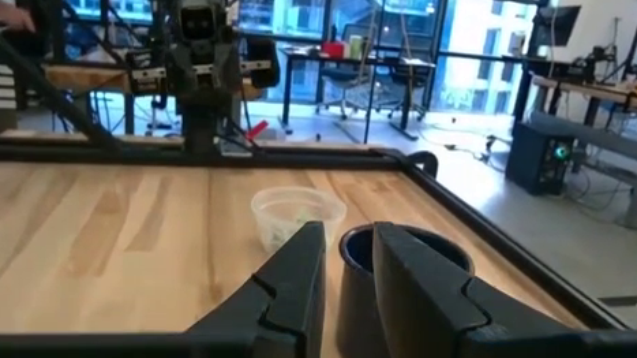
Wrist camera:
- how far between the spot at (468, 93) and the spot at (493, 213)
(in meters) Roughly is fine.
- 2.31 m
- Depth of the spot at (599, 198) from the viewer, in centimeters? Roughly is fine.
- 328 cm
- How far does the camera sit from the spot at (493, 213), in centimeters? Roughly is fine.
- 291 cm
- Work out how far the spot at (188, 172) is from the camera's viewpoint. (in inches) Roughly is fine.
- 28 in
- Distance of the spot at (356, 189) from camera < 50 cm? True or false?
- False
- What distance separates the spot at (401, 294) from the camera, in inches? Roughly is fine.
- 3 in
